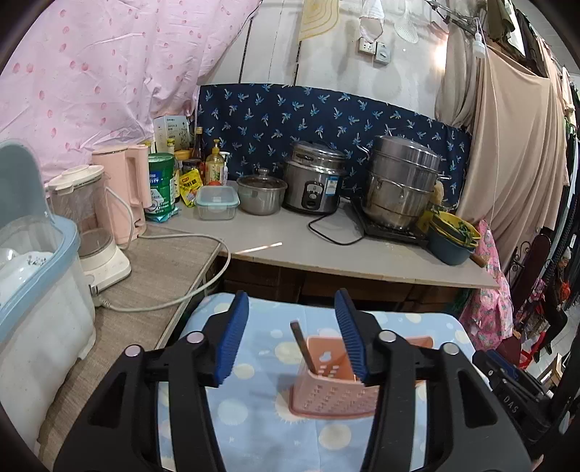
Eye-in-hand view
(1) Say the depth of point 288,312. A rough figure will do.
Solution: 468 mm.
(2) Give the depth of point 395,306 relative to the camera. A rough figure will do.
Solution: 815 mm.
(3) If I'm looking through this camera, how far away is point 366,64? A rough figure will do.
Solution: 863 mm.
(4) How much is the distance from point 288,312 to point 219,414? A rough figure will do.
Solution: 267 mm.
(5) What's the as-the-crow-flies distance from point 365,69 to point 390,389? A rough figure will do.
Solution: 1282 mm.
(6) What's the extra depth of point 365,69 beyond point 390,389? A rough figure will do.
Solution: 827 mm.
